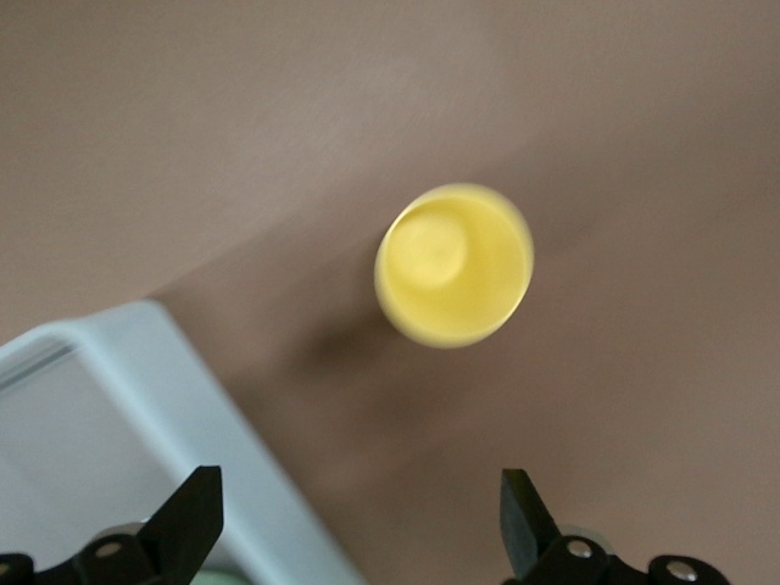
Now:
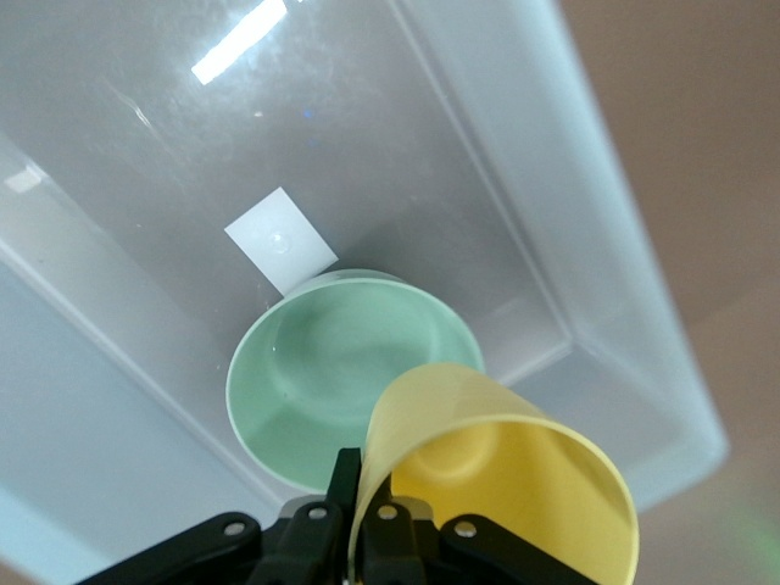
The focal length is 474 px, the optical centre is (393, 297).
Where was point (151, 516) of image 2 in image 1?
out of view
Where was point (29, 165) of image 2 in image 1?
out of view
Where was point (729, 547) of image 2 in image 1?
out of view
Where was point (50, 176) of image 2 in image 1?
out of view
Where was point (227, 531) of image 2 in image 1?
on the gripper
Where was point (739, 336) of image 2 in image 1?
out of view
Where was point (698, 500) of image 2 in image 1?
out of view
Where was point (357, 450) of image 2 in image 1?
on the gripper
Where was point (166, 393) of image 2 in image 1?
out of view
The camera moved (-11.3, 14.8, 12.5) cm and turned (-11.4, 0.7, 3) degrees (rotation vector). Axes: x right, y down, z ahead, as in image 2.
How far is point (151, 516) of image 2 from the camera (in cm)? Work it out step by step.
Match in image 1: out of view, so can't triangulate
Estimated depth: about 21.9 cm
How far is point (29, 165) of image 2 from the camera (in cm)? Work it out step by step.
Match in image 1: out of view, so can't triangulate
Estimated depth: about 20.6 cm
